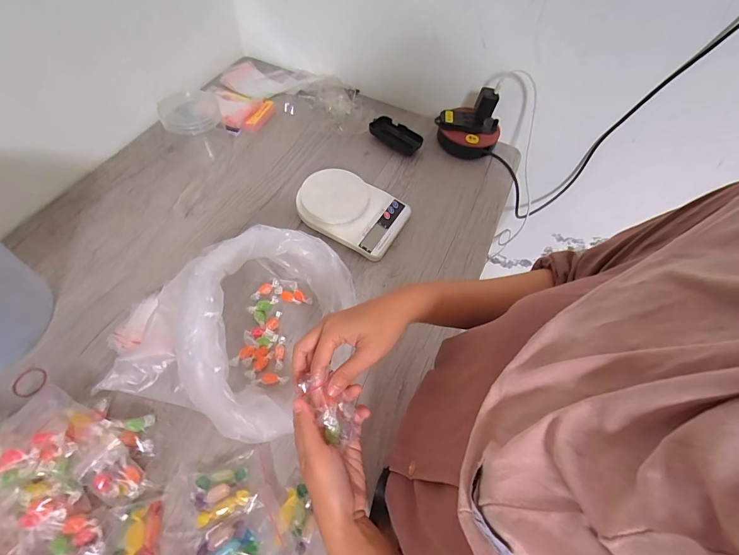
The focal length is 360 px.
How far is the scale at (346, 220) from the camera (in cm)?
60.4
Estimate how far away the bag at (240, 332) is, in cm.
43.1
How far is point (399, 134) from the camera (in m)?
0.707
